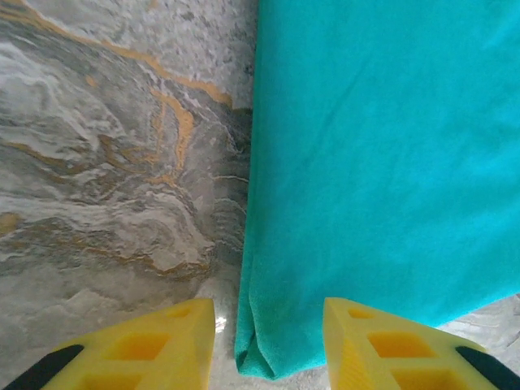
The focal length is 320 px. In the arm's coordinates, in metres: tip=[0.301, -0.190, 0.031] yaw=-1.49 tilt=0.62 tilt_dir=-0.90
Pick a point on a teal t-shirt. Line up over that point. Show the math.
Teal t-shirt: pixel (382, 163)
Where the gripper would land: (253, 303)
Gap right in the image ≈ 0.046 m
Gap up in the image ≈ 0.043 m
Image right, in the arm's axes = (cos(yaw), sin(yaw)) = (cos(-1.49), sin(-1.49)) = (0.081, -0.997)
Image up, in the arm's axes = (-sin(yaw), cos(yaw)) = (0.997, 0.081)
Move = gap right * image right + gap up * image up = 0.046 * (0.081, -0.997) + 0.043 * (0.997, 0.081) = (0.047, -0.042) m
Goal = tip + move = (0.301, -0.190) + (0.047, -0.042) = (0.348, -0.232) m
Distance to move = sqrt(0.047^2 + (-0.042)^2) = 0.063 m
Lined up to begin with (within 0.02 m)? 0.063 >= 0.02, so no
